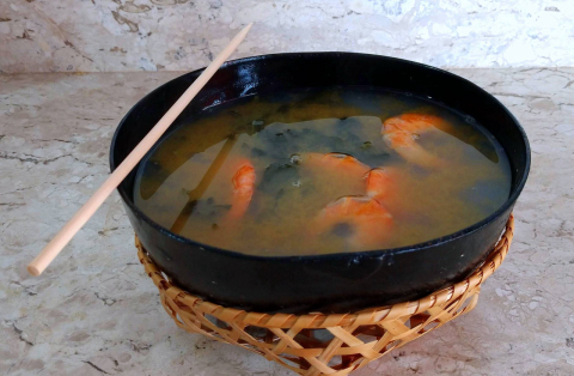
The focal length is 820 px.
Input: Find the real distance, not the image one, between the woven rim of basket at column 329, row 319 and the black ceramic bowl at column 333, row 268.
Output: 0.032m.
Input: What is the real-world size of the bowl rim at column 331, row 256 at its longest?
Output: 0.198m.
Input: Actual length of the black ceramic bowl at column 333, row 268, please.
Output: 0.202m.
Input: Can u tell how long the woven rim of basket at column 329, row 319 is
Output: 0.177m.
